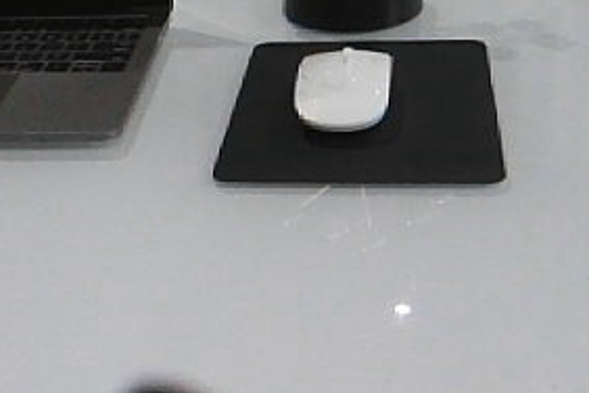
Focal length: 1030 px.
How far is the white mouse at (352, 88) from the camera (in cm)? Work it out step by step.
True size ≈ 5.6 cm
Endpoints: (295, 88), (387, 88)
Apparent size = 387 - 295 = 92 px
Depth = focal length * true size / apparent size = 1030 * 5.6 / 92 = 62.7 cm
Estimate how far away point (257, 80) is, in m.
0.691
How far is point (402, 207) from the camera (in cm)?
54.8
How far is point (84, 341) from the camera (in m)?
0.465
